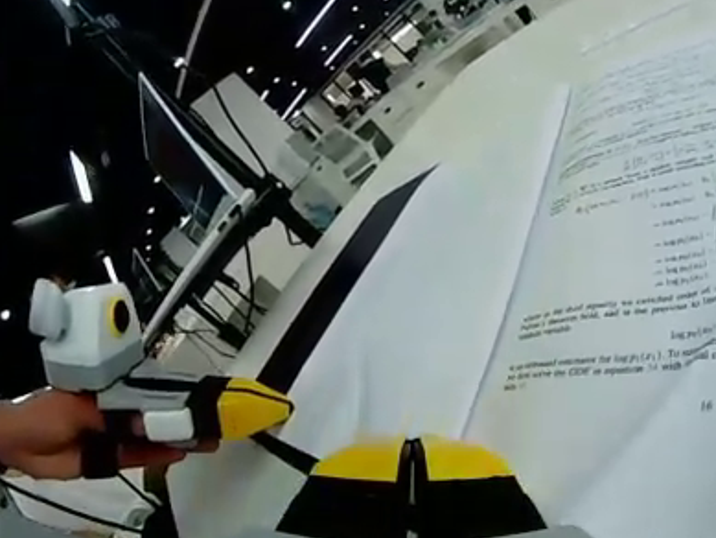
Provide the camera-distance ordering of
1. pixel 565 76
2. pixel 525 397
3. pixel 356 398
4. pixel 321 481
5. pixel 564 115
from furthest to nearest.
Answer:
pixel 565 76 → pixel 564 115 → pixel 356 398 → pixel 525 397 → pixel 321 481

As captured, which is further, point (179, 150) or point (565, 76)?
point (179, 150)

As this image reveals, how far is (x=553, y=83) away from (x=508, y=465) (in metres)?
0.36

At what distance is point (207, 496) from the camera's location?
267 mm

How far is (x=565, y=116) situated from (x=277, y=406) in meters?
0.27

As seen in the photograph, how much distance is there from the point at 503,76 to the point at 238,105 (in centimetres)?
471.4

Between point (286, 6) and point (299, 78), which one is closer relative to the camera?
point (286, 6)

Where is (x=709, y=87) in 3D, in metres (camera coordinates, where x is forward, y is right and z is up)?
(0.115, 0.167, 0.091)

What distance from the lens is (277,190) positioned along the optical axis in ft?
2.12

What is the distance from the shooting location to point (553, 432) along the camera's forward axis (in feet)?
0.29

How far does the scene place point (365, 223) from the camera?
18.41 inches

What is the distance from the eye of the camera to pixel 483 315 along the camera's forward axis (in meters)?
0.15

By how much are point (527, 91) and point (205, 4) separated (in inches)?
144.50

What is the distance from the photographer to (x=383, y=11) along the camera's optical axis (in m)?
4.94

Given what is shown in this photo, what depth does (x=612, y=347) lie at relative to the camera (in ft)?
0.30

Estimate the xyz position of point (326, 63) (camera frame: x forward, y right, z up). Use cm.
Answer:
(523.9, -53.8, 305.2)

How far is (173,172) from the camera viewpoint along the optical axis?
2.049 feet

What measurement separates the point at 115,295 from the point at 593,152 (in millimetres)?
308

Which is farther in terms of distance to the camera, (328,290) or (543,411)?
(328,290)

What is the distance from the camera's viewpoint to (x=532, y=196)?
0.615 feet

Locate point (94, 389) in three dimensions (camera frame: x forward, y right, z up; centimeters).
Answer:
(20.4, -17.5, -7.7)

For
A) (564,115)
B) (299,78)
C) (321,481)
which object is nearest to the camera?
(321,481)

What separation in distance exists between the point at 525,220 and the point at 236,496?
25.3cm
